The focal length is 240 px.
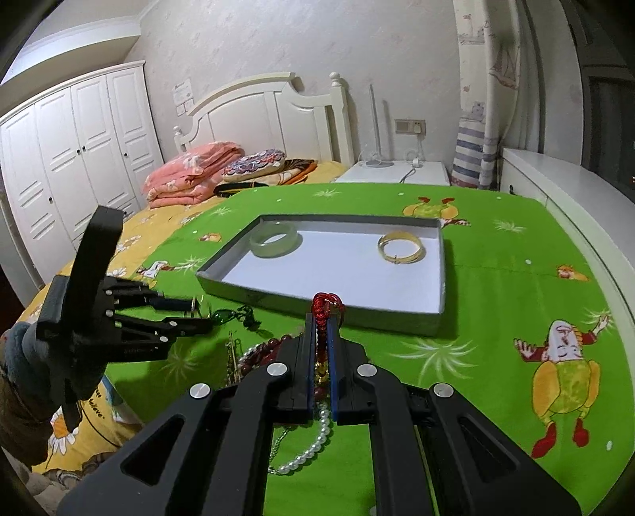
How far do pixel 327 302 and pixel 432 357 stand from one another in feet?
0.373

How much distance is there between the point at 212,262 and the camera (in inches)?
12.62

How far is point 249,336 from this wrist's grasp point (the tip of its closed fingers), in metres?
0.138

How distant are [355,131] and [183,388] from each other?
1.449 m

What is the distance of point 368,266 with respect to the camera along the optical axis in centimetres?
29.5

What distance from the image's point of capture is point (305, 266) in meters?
0.318

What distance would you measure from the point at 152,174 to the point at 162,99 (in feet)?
3.125

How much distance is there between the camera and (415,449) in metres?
0.040

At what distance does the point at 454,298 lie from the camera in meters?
0.228

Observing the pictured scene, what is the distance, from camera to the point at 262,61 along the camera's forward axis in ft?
3.826

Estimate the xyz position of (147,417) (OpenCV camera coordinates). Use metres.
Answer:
(-0.170, 0.153, 0.160)

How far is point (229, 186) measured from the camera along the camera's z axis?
3.951ft

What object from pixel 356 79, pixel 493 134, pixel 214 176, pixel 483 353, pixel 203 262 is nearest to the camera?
pixel 483 353

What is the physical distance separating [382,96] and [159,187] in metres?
1.550

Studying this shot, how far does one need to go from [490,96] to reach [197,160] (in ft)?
4.942

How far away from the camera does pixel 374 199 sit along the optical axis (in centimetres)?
46.5

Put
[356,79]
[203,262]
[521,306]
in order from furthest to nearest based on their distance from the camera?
[356,79]
[203,262]
[521,306]

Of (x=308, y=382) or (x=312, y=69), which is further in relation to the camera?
(x=312, y=69)

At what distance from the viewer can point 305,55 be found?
3.525ft

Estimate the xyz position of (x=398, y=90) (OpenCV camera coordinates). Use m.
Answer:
(0.427, -0.933, 1.038)

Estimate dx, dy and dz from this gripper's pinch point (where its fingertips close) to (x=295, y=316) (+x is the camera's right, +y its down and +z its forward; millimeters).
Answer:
(-26, 20, 122)

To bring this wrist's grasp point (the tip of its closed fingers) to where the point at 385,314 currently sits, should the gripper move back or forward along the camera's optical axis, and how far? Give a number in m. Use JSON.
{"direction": "forward", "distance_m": 0.071}

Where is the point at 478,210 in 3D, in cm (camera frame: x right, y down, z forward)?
(28.7, -9.4, 37.0)

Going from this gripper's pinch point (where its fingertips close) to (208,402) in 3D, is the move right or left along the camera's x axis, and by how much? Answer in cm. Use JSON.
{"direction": "left", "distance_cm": 3.2}

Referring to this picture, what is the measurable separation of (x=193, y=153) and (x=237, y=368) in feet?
5.351

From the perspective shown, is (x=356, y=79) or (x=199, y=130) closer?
(x=356, y=79)
